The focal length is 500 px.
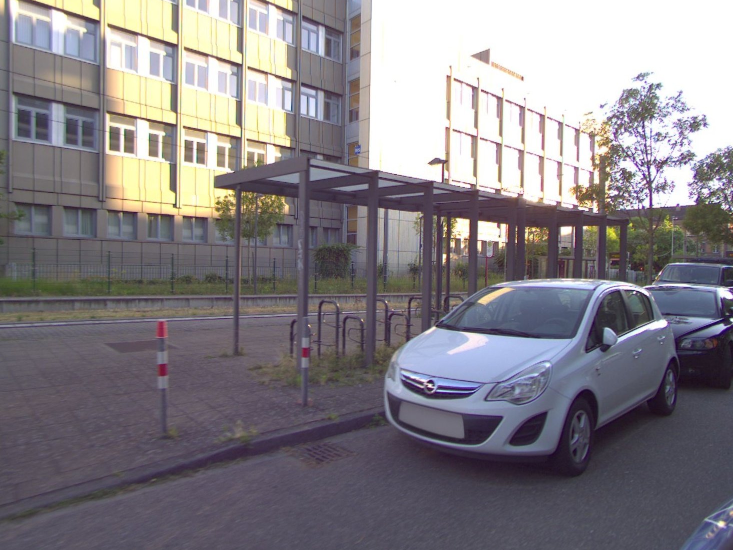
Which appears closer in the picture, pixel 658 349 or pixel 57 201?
pixel 658 349

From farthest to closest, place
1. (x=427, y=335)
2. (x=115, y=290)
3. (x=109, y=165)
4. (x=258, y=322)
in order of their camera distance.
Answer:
(x=109, y=165) → (x=115, y=290) → (x=258, y=322) → (x=427, y=335)

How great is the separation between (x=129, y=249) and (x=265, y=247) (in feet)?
29.9

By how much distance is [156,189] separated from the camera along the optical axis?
92.5 feet

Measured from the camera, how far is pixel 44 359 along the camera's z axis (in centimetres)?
614

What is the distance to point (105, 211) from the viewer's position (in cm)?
2625

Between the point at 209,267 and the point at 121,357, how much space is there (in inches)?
864

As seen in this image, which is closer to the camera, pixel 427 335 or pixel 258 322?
pixel 427 335

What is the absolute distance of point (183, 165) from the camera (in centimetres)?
2940

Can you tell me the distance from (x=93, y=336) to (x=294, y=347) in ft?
11.1

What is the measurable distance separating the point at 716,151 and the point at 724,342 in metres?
21.9

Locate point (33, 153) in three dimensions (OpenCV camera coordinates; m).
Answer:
(-16.96, -5.95, 23.89)

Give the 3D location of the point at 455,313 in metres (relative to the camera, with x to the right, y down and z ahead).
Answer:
(0.91, 0.38, 5.25)

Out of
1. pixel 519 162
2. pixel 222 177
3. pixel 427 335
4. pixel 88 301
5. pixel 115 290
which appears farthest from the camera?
pixel 519 162

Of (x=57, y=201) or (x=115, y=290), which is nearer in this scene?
(x=115, y=290)

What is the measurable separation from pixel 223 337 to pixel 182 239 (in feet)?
74.8

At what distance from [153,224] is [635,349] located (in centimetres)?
2844

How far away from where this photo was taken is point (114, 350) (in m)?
6.99

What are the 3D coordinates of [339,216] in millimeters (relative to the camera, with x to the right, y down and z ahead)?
(-2079, -4313, 37943)

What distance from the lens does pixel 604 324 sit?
5099 mm

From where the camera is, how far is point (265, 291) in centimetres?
2356

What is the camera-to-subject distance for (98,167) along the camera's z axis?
26.0 meters

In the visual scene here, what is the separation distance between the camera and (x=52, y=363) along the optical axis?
5.99m
